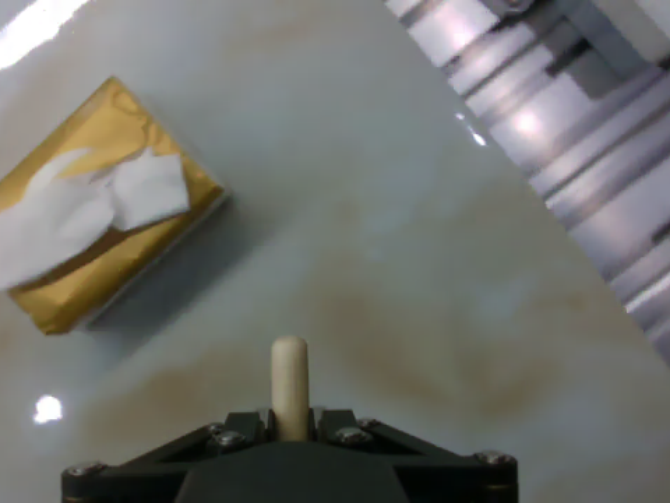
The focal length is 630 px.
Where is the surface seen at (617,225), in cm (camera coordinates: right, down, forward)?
(17.3, -1.6, 39.9)

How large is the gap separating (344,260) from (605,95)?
0.19 meters

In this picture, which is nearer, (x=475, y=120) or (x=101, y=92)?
(x=101, y=92)

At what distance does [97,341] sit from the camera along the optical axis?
1.324 ft

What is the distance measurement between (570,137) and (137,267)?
0.27m

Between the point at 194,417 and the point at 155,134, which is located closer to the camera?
the point at 155,134

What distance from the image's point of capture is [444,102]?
395 millimetres

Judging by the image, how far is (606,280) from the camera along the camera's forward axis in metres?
0.40

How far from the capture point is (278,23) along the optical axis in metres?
0.39

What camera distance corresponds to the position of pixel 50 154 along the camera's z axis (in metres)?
0.32

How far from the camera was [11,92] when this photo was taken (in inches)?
15.69

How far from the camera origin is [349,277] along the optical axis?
15.73 inches

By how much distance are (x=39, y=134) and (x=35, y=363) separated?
0.489ft

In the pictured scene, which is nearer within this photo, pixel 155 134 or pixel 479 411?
pixel 155 134

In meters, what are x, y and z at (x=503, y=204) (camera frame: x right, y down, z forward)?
(0.104, -0.029, 0.397)

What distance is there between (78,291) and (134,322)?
8.8 centimetres

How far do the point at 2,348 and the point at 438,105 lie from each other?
322 mm

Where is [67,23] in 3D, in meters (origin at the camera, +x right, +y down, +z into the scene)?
(-0.171, -0.146, 0.396)

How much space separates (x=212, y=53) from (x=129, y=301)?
167 mm

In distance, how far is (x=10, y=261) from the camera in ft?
1.01

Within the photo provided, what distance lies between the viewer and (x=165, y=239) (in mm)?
324
